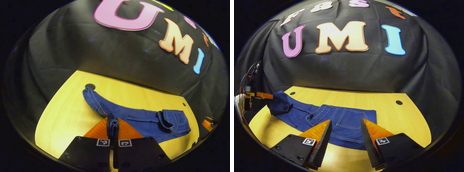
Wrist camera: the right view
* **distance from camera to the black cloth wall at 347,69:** 21.0 inches
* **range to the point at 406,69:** 18.3 inches
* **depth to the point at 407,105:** 16.0 inches
